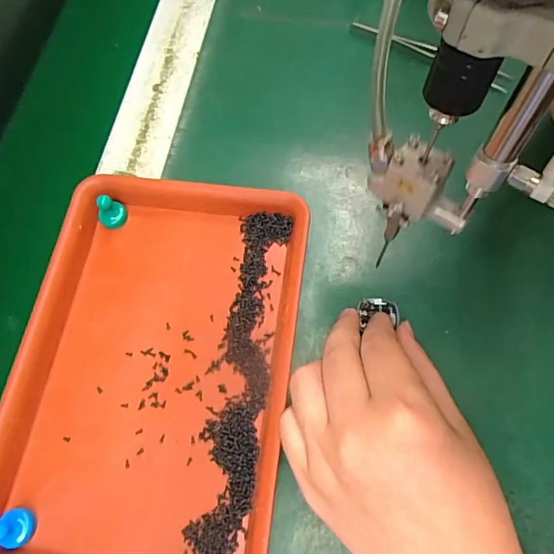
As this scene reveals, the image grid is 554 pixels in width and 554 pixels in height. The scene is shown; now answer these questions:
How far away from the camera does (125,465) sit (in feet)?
0.844

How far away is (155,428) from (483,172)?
0.215 meters

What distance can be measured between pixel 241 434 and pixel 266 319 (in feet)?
0.228

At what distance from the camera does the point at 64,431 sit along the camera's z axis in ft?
0.870

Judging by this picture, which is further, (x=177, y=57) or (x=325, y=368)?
(x=177, y=57)

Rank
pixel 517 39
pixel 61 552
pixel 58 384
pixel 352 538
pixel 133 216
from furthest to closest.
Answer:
pixel 133 216, pixel 58 384, pixel 61 552, pixel 352 538, pixel 517 39

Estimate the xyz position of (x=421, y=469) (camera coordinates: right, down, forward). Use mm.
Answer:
(59, 78, 186)

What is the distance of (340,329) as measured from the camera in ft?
0.828

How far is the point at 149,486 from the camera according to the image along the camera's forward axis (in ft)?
0.830

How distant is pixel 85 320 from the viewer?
28.9 centimetres

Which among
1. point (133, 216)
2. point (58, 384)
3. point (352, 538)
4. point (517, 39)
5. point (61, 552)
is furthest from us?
point (133, 216)

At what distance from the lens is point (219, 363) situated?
0.907 feet

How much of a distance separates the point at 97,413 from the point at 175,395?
4.6cm

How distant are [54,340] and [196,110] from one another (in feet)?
0.639

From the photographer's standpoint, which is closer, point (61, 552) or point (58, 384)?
point (61, 552)

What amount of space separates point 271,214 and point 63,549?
224 mm

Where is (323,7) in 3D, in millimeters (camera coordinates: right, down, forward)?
(40, -232, 395)

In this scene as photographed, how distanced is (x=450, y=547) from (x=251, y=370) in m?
0.133

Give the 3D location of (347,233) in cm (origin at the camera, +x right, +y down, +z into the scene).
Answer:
(4.8, -2.9, 31.1)

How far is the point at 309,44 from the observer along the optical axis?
374 millimetres

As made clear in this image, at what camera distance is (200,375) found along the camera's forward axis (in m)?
0.274

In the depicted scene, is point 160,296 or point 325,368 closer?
point 325,368

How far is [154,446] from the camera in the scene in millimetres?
260
